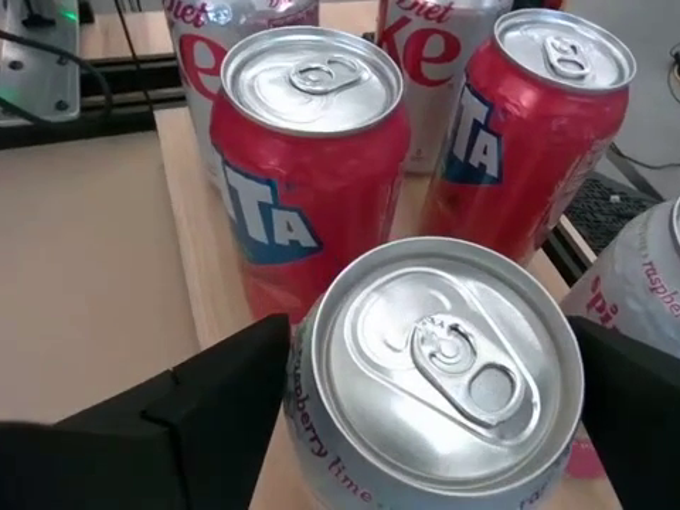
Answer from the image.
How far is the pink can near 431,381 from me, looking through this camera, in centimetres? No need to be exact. It's about 8 cm away.
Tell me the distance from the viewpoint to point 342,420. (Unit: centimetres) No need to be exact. That's 8 cm.
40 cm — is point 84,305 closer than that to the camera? yep
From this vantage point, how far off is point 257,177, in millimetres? It's 136 mm away.
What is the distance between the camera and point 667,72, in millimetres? 2250 mm from the camera.
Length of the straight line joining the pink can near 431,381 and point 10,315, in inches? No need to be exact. Approximately 11 in.
